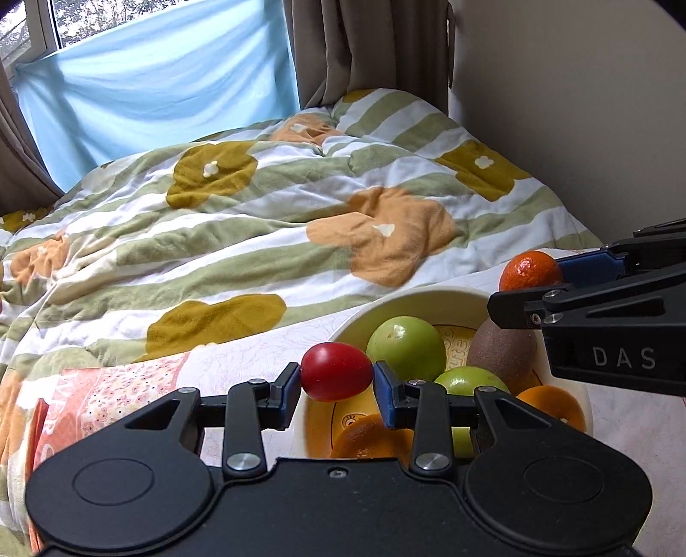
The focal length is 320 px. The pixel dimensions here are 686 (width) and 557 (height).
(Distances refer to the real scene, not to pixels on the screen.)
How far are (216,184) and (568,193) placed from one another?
38.85 inches

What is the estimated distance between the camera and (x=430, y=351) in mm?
188

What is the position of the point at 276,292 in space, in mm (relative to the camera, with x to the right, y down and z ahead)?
(-101, -8, 514)

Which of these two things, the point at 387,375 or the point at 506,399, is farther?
the point at 387,375

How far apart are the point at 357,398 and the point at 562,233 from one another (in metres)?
0.558

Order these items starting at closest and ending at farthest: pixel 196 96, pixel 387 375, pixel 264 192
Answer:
pixel 387 375, pixel 264 192, pixel 196 96

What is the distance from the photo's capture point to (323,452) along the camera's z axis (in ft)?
0.582

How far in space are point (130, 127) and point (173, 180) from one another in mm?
606

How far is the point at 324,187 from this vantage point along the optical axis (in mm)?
651

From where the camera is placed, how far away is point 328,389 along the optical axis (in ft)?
0.447

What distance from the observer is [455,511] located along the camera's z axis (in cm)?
4.7

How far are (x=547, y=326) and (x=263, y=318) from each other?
0.429 m

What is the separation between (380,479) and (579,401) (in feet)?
0.643

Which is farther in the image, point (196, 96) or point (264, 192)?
point (196, 96)

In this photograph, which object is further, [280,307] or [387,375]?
[280,307]

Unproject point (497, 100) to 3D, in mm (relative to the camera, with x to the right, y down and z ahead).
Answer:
(550, -688, 857)

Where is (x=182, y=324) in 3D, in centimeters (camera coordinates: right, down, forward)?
(-26.4, 4.6, 49.3)

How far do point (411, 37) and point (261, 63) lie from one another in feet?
1.933

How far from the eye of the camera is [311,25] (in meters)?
0.751

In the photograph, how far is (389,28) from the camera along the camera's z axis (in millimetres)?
797

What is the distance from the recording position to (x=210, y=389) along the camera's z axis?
229 mm

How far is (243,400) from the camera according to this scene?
0.305 feet

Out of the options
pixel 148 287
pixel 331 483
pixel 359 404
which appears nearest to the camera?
pixel 331 483
